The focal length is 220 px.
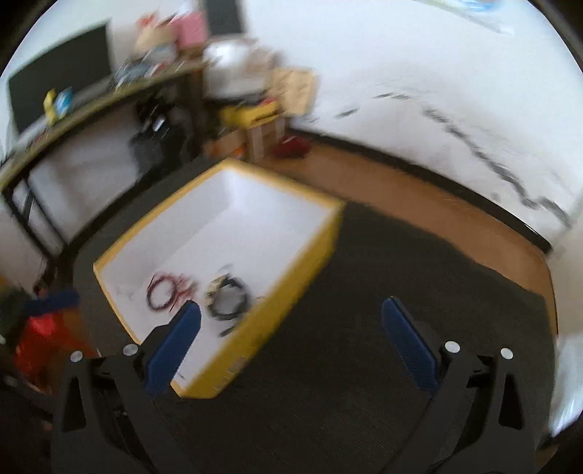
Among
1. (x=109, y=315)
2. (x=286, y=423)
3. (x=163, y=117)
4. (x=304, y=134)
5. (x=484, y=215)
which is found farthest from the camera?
(x=304, y=134)

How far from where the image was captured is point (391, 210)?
1.15 meters

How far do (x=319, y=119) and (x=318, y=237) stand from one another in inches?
59.63

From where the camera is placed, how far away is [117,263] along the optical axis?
0.891 feet

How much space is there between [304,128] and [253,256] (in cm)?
153.8

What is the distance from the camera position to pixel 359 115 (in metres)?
1.31

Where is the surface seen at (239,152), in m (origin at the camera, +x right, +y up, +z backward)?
(-0.331, 0.534, -1.280)

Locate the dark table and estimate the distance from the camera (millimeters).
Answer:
(401,273), 360 millimeters

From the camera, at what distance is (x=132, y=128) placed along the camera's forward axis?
0.96 metres

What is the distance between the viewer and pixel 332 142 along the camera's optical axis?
1.57 m

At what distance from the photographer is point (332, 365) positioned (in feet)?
0.87

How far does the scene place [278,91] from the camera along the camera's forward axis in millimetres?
1333

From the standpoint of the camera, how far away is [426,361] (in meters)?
0.06

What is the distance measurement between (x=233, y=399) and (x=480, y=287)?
19.01 inches

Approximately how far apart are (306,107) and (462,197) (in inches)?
50.26

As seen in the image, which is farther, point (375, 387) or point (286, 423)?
point (375, 387)

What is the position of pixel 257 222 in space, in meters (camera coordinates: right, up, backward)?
(-0.069, 0.032, -0.432)

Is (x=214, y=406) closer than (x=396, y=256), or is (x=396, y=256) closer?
(x=214, y=406)
